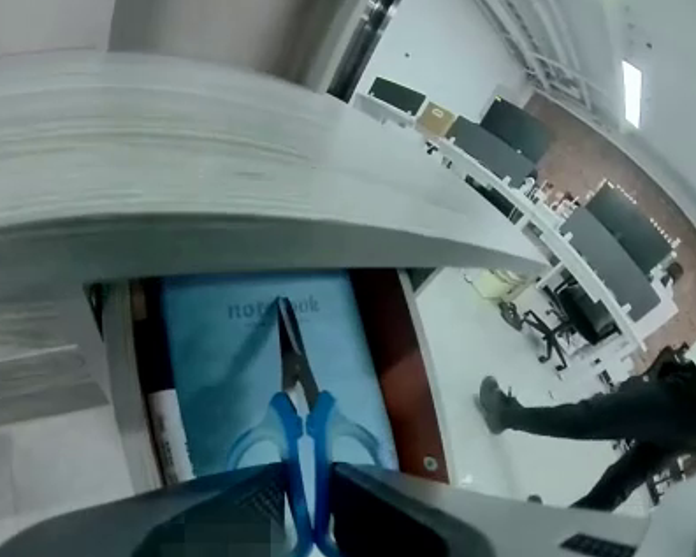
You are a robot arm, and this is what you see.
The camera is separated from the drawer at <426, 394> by 18.4 centimetres.
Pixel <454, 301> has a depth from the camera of 186.5 centimetres.
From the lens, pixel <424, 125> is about 241.2 centimetres away.
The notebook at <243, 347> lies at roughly 14.7 centimetres from the camera.
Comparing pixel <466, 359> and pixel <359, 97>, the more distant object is pixel <359, 97>.
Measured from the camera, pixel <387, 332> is 21.0 centimetres away.
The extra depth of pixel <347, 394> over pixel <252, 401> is 4.1 centimetres.
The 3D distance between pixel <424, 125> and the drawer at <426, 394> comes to 278.2 centimetres.
